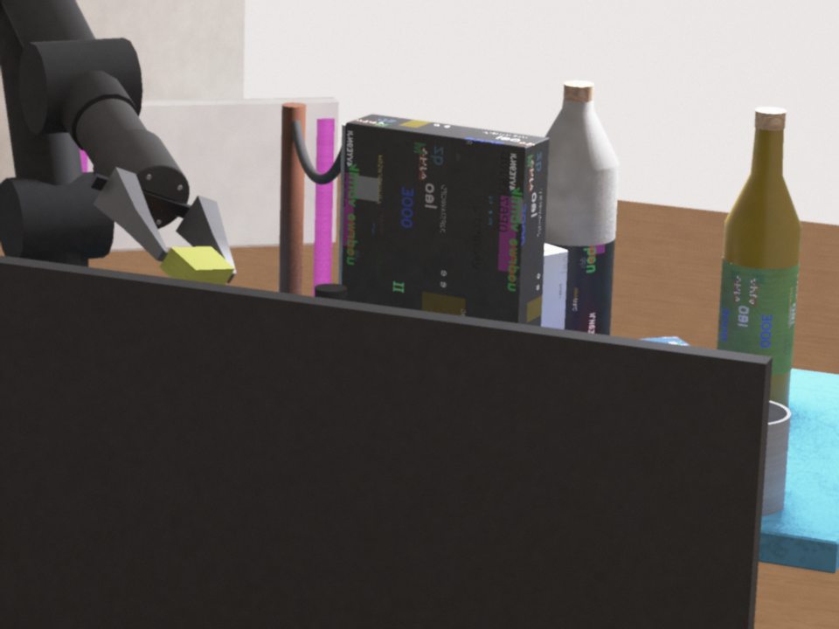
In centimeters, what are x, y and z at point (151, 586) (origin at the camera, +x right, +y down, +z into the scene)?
(-21.5, 21.9, 220.4)

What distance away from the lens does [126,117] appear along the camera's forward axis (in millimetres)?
2454

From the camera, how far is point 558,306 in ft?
8.85

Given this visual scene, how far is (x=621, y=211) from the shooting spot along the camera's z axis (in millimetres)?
7206

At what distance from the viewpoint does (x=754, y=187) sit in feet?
8.84

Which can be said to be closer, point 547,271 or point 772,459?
point 772,459

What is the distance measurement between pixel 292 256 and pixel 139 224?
661 millimetres

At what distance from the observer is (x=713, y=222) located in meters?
7.12

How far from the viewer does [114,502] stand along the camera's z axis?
2.20 meters

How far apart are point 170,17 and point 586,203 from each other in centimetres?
524.7

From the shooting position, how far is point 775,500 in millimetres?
2448

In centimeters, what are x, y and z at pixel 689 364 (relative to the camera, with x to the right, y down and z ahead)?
(19.7, 3.7, 199.4)

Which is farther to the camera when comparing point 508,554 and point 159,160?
point 159,160

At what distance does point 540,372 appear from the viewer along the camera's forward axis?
2.04 meters

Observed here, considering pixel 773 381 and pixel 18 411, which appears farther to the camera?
pixel 773 381

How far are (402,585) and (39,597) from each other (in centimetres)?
32.3

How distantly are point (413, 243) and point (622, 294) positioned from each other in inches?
151.28
